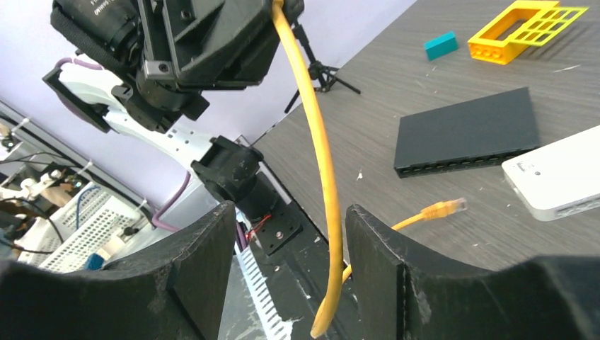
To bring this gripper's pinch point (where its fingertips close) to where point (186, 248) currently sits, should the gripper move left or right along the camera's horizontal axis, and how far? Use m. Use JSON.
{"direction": "left", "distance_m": 0.029}

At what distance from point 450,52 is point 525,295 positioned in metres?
0.59

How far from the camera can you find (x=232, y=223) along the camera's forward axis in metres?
0.14

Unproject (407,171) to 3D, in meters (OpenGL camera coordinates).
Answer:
(0.148, 0.004, -0.406)

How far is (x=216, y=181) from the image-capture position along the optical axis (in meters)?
0.43

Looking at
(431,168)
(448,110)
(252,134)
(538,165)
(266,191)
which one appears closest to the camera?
(538,165)

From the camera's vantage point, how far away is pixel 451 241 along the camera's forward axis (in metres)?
0.33

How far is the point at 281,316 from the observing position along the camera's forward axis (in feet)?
1.25

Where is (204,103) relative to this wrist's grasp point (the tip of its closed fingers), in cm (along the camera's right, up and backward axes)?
(-9.8, 9.5, -18.7)

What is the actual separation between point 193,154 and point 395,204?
0.961 ft

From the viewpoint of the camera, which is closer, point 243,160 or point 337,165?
point 243,160

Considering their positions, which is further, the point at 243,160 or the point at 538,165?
the point at 243,160

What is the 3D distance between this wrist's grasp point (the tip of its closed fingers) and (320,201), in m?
0.33

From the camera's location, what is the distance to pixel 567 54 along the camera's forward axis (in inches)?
15.54

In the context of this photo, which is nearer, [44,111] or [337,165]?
[337,165]

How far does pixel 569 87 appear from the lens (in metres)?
0.36

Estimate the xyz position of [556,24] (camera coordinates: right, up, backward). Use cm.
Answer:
(34.0, 19.5, -39.6)

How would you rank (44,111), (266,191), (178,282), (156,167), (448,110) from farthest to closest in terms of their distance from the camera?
(156,167) → (44,111) → (266,191) → (448,110) → (178,282)

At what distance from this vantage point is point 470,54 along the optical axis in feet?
1.64

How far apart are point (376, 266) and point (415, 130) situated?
37.2 cm

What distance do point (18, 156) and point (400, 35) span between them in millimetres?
819

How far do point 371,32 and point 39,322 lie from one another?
0.88m

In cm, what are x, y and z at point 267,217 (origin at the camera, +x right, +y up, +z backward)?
(-4.8, -7.1, -50.3)

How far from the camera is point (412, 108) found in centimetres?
49.5

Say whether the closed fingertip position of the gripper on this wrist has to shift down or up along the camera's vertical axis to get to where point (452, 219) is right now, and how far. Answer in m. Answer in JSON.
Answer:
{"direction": "down", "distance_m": 0.034}

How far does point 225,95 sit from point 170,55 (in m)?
0.55

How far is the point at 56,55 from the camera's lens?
55.6 cm
